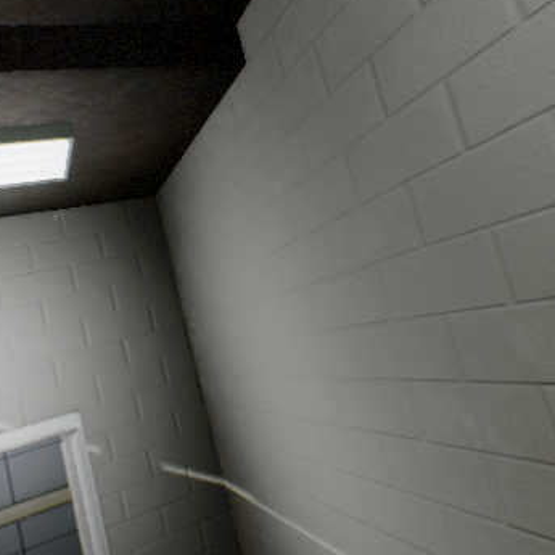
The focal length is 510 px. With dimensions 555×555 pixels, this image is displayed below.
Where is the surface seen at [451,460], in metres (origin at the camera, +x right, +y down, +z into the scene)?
(0.44, 0.47, 1.36)

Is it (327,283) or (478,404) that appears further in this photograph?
(327,283)

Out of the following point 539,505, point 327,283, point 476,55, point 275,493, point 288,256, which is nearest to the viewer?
point 476,55

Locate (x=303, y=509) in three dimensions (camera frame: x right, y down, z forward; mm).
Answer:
(100, 978, 2233)

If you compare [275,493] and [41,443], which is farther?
[41,443]

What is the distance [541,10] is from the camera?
0.91m

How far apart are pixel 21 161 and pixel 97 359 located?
1.33 m

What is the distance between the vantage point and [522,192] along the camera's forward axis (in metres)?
1.02

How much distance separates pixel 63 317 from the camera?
2.93 meters

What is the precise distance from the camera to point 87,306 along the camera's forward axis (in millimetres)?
3002

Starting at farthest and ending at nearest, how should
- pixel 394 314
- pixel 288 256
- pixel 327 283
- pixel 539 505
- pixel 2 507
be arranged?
pixel 2 507 → pixel 288 256 → pixel 327 283 → pixel 394 314 → pixel 539 505

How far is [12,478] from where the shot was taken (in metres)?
5.46

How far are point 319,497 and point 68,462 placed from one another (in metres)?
1.25

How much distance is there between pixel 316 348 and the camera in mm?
1854

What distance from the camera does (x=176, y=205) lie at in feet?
9.65

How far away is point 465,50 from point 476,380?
724mm

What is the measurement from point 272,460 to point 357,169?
5.03ft

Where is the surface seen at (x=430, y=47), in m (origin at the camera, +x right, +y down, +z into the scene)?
(0.33, -0.51, 1.14)

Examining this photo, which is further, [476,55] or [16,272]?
[16,272]

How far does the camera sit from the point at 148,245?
322cm

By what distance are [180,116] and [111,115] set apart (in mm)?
313

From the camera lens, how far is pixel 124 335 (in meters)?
3.07

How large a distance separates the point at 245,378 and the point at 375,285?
1224 millimetres
